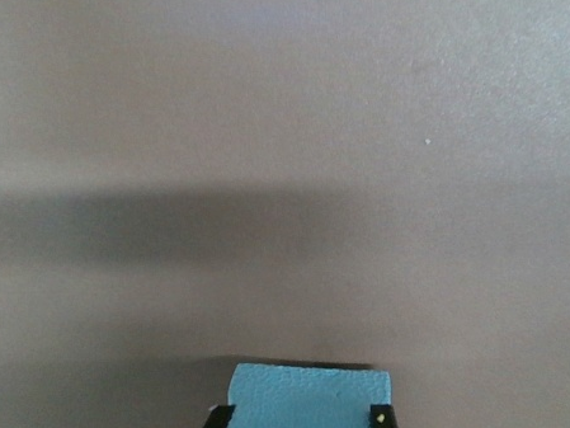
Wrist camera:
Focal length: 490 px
Prompt: How far off is the spot at <442, 133> from whoever took this picture in cm? Number only.
Response: 17.9

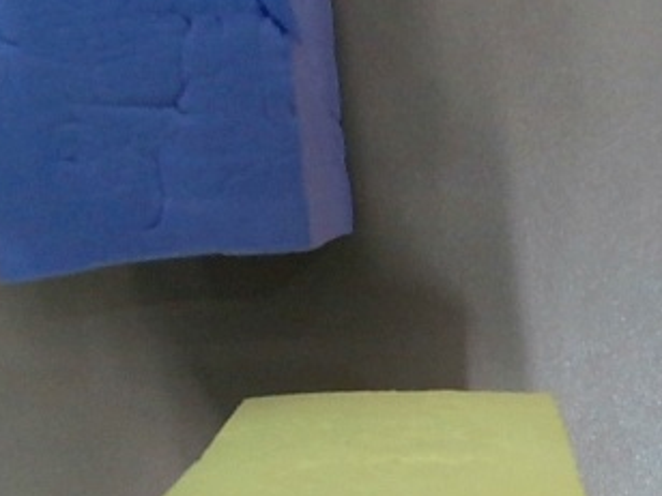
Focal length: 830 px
Prompt: How far off is the spot at <258, 91> from whoever took this picture in cm? Number only.
Response: 15.0

